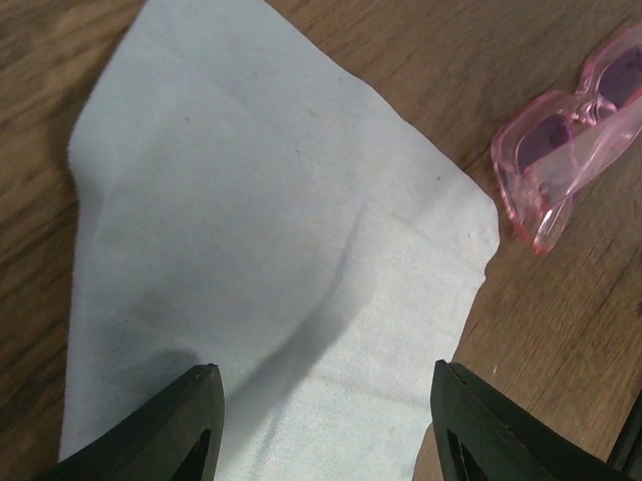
> i need the depth for the surface at <431, 352>
Report lengths in cm. Number only.
13.9
> How far off is the cloth at <272, 252> from whoever took this picture (cm)? Number only.
10.5
> What's the range from the camera to the surface at <190, 90> (cm)? Number only.
9.1
> How far off is the surface at <192, 237> from the cloth at <272, 252> (cm)? Number only.
2.1
> What's farther from the viewpoint: the surface at <518, 85> or the surface at <231, 318>?
surface at <518, 85>
> i need the depth for the surface at <112, 68>
Report lengths in cm. Number only.
8.3
> Find the real distance, not the image one, between the surface at <167, 215> and the surface at <112, 68>. Report lengths in cm. Number only.
3.3
> depth from camera for the surface at <192, 237>
Report lengths in cm. Number only.
9.4
